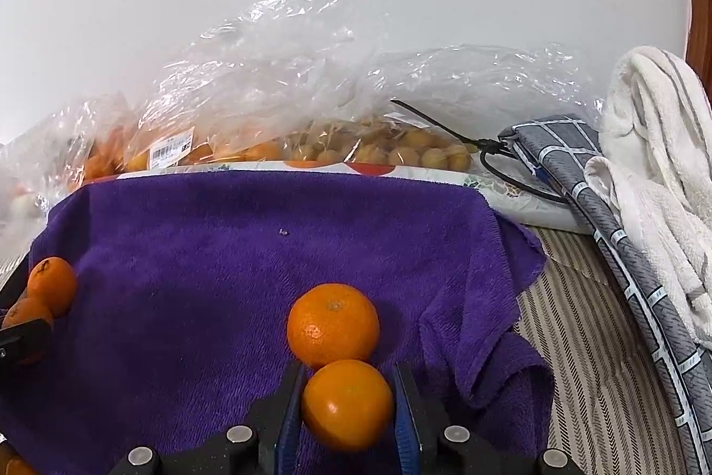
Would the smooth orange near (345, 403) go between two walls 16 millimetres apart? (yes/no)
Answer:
No.
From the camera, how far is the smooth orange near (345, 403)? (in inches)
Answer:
3.7
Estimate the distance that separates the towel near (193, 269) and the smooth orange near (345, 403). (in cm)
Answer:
14.5
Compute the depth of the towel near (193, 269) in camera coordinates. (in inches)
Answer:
7.6
